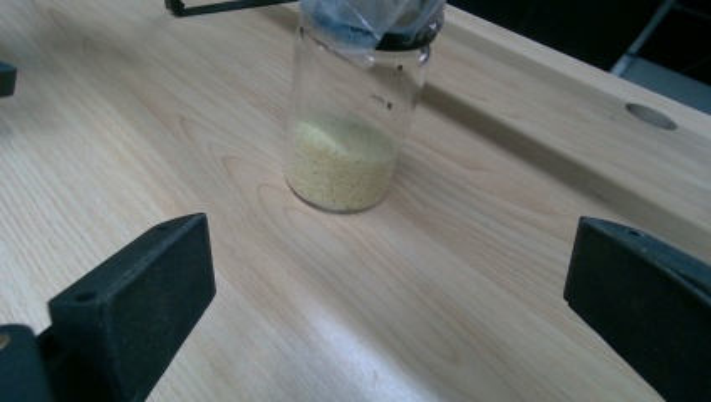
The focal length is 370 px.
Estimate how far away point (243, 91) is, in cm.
25.3
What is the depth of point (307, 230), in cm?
17.5
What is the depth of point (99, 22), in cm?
28.7
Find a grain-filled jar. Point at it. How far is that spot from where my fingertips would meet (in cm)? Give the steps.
Where the fingertips would meet: at (383, 228), depth: about 11.2 cm
Grain-filled jar: at (359, 61), depth: about 12.8 cm
Forward = object depth - fingertip depth = 12.8 - 11.2 = 1.6 cm
Right of the fingertips: about -0.7 cm
Down from the fingertips: about -5.8 cm
Distance = sqrt(forward^2 + right^2 + down^2) = sqrt(1.6^2 + (-0.7)^2 + (-5.8)^2) = 6.1 cm
